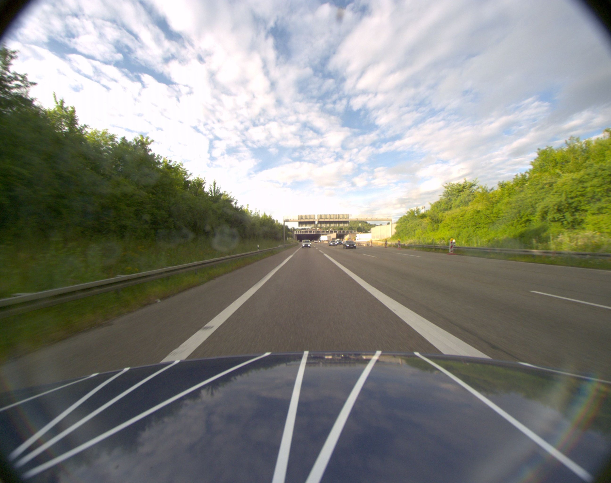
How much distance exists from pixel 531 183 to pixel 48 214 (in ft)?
112

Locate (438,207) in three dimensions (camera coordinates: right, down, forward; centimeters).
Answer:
(2830, -771, 4597)

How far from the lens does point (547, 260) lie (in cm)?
1273

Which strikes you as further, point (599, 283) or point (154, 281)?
point (599, 283)

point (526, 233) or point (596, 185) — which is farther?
point (526, 233)

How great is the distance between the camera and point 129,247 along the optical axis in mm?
10765

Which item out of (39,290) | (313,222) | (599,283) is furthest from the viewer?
(313,222)

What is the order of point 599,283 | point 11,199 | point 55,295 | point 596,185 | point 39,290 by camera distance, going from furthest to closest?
point 596,185
point 599,283
point 11,199
point 39,290
point 55,295

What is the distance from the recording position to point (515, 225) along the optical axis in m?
20.2

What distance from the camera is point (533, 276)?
8499 millimetres

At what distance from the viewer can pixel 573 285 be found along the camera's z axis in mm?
6868

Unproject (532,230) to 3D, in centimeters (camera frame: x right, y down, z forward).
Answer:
(1954, -116, 1857)

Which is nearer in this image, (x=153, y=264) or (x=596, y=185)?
(x=153, y=264)

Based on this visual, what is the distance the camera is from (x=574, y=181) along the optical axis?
17.0 m

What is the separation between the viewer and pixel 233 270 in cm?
1225

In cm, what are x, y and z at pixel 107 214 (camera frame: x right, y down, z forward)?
(-1027, -153, 1105)

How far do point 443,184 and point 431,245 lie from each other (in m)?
30.3

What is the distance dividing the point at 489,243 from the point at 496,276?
54.7 ft

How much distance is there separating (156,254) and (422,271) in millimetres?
14302

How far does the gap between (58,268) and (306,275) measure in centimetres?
807

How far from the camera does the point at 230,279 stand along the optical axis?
9882 millimetres

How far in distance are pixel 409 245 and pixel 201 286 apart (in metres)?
33.2

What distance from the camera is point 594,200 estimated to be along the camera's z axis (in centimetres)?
1627
